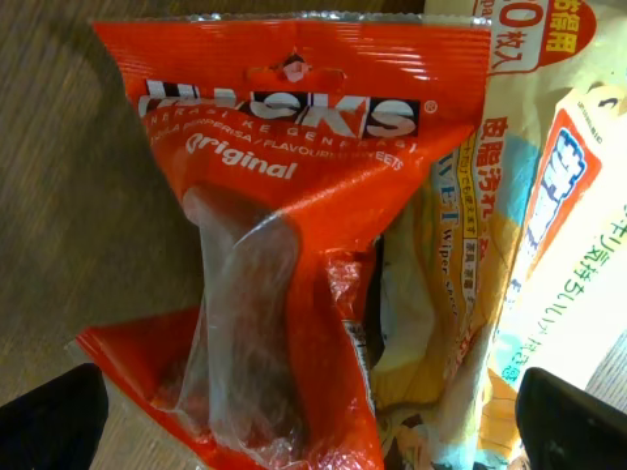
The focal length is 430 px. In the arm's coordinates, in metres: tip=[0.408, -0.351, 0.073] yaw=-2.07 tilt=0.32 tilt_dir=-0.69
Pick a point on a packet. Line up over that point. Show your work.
Packet: at (303, 110)
Going straight down, the gripper lands at: (305, 356)
Offset right in the image ≈ 0.000 m
Offset up in the image ≈ 0.067 m
Image right, in the arm's axes = (cos(yaw), sin(yaw)) = (cos(-2.07), sin(-2.07)) = (-0.479, -0.878)
Image up, in the arm's axes = (-sin(yaw), cos(yaw)) = (0.878, -0.479)
Move = offset right * image right + offset up * image up = 0.000 * (-0.479, -0.878) + 0.067 * (0.878, -0.479) = (0.059, -0.032) m
Target = tip + move = (0.408, -0.351) + (0.059, -0.032) = (0.467, -0.383) m
Distance to move = sqrt(0.059^2 + (-0.032)^2) = 0.067 m
Lined up before the move (within 0.02 m)? 0.067 >= 0.02, so no
